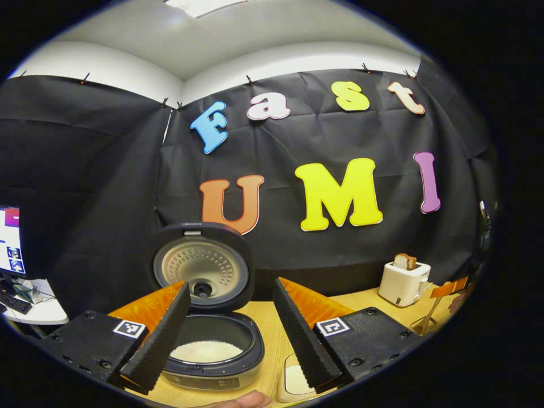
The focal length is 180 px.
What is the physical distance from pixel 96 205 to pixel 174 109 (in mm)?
916

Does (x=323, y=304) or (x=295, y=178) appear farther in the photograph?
(x=295, y=178)

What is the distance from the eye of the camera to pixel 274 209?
73.1cm

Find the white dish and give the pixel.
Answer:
[295, 378]

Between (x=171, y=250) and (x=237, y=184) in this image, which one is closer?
(x=171, y=250)

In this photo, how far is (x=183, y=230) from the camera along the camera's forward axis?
26.8 cm

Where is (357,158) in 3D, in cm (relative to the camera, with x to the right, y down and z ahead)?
(35.5, -20.0, 64.6)

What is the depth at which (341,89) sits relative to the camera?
67.3cm

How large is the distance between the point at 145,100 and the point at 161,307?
4.173ft

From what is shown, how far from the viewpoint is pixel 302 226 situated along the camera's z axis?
690 mm

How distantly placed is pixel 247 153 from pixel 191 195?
0.37 m

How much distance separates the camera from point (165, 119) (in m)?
0.92

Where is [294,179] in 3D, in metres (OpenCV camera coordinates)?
(0.093, -0.110, 0.720)

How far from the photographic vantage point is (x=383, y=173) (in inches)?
23.95

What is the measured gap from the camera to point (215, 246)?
0.29 metres

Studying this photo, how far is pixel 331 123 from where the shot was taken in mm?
694

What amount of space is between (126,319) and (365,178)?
75.4cm

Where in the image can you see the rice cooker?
[207, 362]
